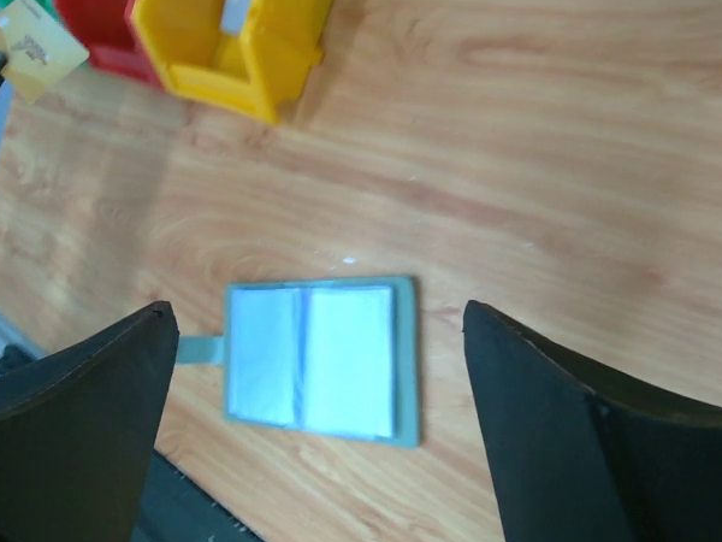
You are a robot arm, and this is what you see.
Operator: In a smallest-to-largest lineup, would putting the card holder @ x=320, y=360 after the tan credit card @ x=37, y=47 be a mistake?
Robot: no
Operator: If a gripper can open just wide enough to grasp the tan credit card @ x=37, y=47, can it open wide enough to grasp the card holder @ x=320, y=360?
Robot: no
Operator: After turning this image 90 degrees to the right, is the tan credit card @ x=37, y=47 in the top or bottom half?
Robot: top
